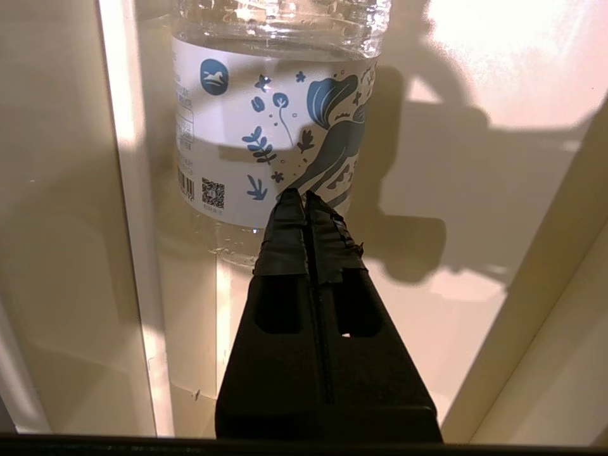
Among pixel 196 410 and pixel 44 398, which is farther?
pixel 196 410

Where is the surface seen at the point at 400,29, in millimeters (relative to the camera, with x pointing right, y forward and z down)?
(34, 151, -72)

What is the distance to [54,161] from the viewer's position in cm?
10.9

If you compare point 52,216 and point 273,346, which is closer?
point 273,346

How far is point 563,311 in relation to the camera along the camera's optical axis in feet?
0.660

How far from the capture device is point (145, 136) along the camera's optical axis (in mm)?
131

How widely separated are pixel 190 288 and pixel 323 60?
5.14 inches

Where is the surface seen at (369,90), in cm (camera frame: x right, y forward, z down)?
(2.0, 12.9, -4.3)

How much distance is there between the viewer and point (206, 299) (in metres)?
0.227

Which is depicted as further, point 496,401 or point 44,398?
point 496,401

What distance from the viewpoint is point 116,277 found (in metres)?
0.152

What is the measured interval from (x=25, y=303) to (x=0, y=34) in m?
0.070

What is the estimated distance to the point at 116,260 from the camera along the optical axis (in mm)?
149

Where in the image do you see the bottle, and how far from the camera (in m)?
(263,139), 0.121 m

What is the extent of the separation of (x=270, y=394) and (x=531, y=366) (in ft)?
0.669

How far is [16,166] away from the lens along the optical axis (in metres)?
0.096

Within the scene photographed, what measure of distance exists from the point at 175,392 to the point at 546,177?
0.200 metres

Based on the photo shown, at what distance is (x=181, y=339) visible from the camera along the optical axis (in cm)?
20.2

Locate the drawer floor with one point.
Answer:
(466, 165)
